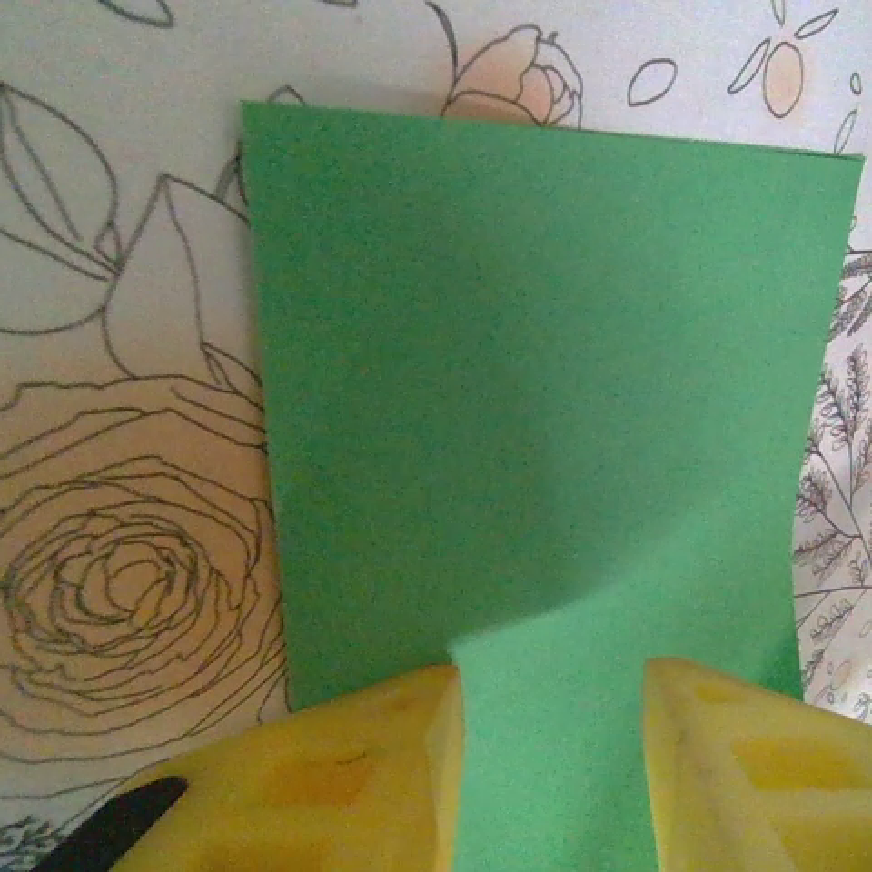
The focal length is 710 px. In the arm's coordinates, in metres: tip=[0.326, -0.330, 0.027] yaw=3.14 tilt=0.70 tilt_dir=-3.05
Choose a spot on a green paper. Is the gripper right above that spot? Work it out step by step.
Green paper: pixel (544, 340)
Where the gripper would land: (520, 668)
Error right in the picture ~ 0.004 m
Error up in the picture ~ 0.046 m
Picture right, in the arm's axes = (cos(yaw), sin(yaw)) = (cos(3.14), sin(3.14)) = (-1.000, 0.002)
Picture up, in the arm's axes = (-sin(yaw), cos(yaw)) = (-0.002, -1.000)
Move = error right * picture right + error up * picture up = 0.004 * (-1.000, 0.002) + 0.046 * (-0.002, -1.000) = (-0.004, -0.046) m
Target = tip + move = (0.326, -0.330) + (-0.004, -0.046) = (0.322, -0.376) m
Length of the move = sqrt((-0.004)**2 + (-0.046)**2) = 0.046 m
Lined up (within 0.02 m)? 0.046 >= 0.02, so no
